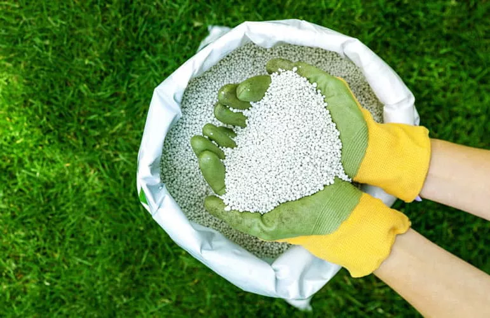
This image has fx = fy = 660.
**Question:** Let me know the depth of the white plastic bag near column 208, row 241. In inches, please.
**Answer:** ~33.8 inches

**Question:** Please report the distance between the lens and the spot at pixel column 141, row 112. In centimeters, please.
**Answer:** ~98.6 centimeters

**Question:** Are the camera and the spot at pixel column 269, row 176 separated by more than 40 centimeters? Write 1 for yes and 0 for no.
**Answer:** 1

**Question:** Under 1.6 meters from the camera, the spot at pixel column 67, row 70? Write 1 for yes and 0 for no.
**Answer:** 1

